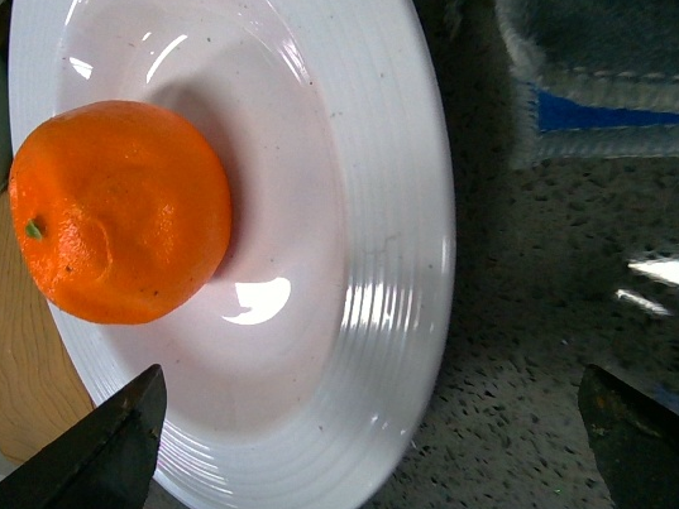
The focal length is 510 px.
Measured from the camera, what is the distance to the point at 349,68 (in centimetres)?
10.3

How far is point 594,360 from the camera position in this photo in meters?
0.118

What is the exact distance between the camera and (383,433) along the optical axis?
11.8 cm

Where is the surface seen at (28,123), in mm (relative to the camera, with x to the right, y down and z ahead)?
(-133, -56, 210)

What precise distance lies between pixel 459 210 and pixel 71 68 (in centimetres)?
16.3

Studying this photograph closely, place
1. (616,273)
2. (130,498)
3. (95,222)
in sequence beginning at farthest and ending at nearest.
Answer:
1. (95,222)
2. (616,273)
3. (130,498)

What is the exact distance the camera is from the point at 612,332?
11.5 centimetres

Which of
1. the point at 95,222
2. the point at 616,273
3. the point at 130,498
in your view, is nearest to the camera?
the point at 130,498

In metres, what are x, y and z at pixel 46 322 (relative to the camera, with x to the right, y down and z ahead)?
(-0.187, 0.044, 0.312)

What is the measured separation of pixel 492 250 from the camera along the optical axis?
0.129m

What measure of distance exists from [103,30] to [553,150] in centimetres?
16.4

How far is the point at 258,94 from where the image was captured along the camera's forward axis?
158mm

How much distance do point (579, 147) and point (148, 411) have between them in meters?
0.100

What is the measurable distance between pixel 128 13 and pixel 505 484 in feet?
0.644

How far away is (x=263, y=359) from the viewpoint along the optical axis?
173 mm

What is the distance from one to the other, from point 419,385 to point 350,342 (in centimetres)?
2.1

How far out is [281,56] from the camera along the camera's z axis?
0.487 ft

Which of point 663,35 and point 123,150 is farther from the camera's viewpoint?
point 123,150

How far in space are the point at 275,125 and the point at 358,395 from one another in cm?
8.5

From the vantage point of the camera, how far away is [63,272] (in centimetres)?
14.3

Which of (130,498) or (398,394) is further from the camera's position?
(398,394)

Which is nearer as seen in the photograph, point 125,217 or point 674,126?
point 674,126

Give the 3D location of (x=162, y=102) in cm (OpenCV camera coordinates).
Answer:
(-6.7, -5.7, 18.8)
